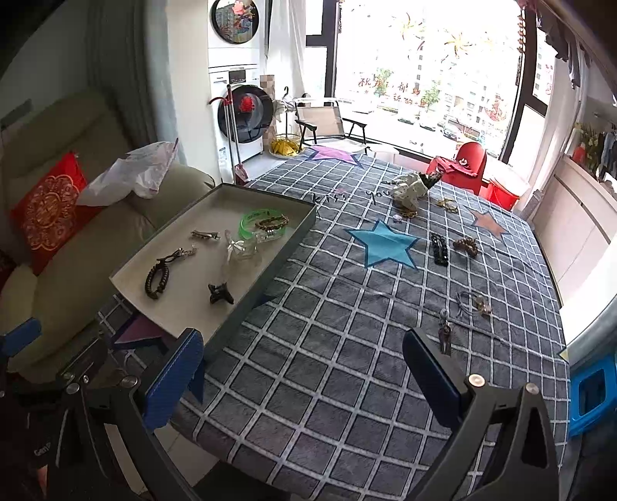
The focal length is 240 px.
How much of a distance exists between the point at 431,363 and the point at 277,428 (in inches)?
6.99

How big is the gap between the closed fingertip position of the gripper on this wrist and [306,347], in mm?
134

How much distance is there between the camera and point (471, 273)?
13.09 inches

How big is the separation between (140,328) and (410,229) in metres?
0.467

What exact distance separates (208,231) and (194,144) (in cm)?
93.3

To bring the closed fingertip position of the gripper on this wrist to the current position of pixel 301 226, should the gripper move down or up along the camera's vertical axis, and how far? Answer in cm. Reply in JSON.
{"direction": "up", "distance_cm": 9.1}

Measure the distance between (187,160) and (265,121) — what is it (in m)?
0.989

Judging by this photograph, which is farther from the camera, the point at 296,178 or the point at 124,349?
the point at 296,178

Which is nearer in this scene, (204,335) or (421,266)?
(204,335)

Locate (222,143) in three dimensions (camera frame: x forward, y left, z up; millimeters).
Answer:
(1511, 579, 878)

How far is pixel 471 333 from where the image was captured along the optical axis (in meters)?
0.255

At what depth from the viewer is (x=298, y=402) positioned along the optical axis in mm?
207

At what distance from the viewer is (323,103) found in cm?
171.1

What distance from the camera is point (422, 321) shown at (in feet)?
0.896

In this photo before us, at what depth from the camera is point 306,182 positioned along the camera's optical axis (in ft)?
1.691

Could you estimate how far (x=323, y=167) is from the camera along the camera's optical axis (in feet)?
1.909

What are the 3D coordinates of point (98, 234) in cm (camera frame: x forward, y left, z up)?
(51.5, 61.1, 8.6)

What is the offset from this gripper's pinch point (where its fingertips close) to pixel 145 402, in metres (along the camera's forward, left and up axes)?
(-0.074, 0.053, -0.009)

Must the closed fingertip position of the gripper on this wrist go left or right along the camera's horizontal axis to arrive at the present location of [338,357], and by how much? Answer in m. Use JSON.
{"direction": "right", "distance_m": 0.039}

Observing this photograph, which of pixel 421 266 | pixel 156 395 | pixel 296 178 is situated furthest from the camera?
pixel 296 178

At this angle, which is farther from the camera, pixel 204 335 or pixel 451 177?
pixel 451 177

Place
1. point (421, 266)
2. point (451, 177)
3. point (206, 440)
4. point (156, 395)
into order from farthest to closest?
point (451, 177) > point (421, 266) > point (206, 440) > point (156, 395)

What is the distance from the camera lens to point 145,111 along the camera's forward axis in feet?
2.227

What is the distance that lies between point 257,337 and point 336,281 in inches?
5.11

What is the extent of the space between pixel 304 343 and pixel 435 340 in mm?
166

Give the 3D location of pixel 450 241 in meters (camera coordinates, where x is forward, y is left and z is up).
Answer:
(0.390, -0.285, 0.043)

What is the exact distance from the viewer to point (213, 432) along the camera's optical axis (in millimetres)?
174
